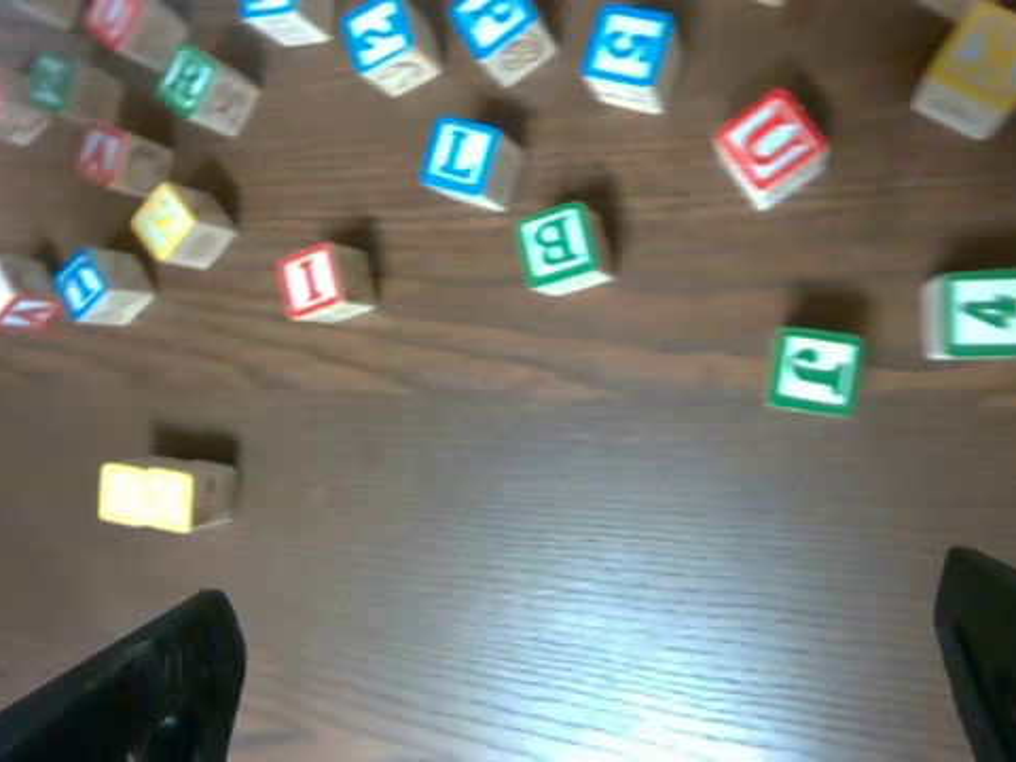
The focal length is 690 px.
(1) Which one is physically more compact, the green-lettered cube at (818, 356) or the white blue-L cube at (102, 286)?
Solution: The green-lettered cube.
(2) Which way along the image's horizontal axis does the yellow-topped cube at (991, 60) need to go to meet the blue-lettered cube at (629, 66)? Reply with left or right.
Solution: Left.
(3) Would a robot that picked up the yellow-topped cube at (991, 60) and carried it to the white blue-L cube at (102, 286) need to move it farther from the camera or closer to the camera?
Solution: Farther.
